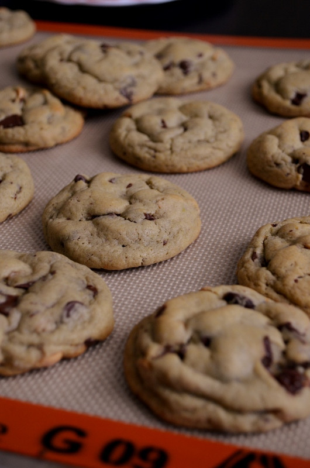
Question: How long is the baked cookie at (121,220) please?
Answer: about 0.075 m

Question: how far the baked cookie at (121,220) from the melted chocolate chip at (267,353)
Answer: about 0.107 m

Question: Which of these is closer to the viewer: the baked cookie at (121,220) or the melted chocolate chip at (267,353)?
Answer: the melted chocolate chip

